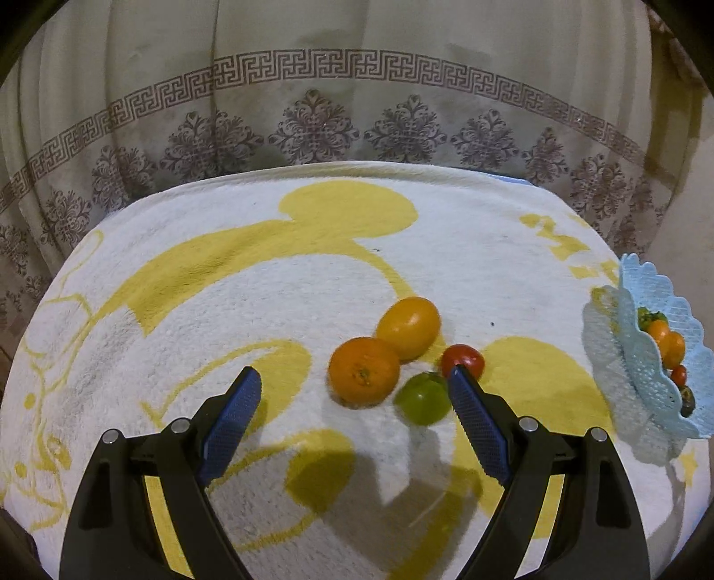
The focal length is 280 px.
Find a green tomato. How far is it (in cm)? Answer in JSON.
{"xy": [421, 397], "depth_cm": 13.3}
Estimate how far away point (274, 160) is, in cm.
38.7
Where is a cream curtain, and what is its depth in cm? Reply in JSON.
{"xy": [357, 111], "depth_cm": 35.3}
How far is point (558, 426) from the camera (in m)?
0.13
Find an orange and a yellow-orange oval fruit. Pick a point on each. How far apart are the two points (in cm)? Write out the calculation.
Orange: at (364, 371), depth ~ 13.2 cm
Yellow-orange oval fruit: at (408, 328), depth ~ 15.8 cm
Gap across the image ~ 3.2 cm
Depth gap = 15.8 - 13.2 = 2.6 cm
Total distance = sqrt(gap across the image**2 + depth gap**2) = sqrt(3.2**2 + 2.6**2) = 4.1 cm
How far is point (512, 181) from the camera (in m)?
0.38
